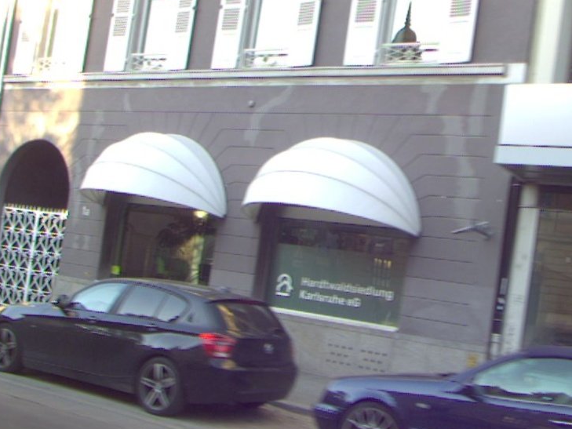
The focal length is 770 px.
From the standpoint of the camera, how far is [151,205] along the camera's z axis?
1594 centimetres

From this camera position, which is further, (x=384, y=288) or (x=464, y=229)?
(x=384, y=288)

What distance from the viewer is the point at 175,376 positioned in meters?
8.17

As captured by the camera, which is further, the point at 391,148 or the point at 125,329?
the point at 391,148

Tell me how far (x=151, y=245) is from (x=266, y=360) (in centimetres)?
870

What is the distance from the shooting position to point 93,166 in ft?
54.5

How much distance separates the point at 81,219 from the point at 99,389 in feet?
24.5

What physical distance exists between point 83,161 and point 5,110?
303cm

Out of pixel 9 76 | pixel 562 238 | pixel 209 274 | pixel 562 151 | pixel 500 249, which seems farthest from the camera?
pixel 9 76

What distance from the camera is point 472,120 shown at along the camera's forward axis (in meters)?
12.0

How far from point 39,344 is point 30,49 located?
10466 millimetres

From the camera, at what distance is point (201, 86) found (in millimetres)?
15290

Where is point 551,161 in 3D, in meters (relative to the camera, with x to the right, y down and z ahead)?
(3.49, -0.68, 9.99)

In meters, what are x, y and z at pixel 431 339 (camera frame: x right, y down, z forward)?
(2.25, 1.85, 11.71)

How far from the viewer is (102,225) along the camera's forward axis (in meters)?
16.2

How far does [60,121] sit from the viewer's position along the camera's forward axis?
17.4 meters

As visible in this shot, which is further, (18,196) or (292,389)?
(18,196)

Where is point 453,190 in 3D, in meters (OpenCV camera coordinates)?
(2.63, -0.35, 11.92)

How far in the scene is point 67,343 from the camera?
9260mm

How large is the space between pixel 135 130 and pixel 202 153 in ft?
6.53

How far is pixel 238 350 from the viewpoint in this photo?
822cm

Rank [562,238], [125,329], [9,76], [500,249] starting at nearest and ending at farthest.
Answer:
[125,329] < [500,249] < [562,238] < [9,76]

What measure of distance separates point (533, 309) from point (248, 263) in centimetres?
516
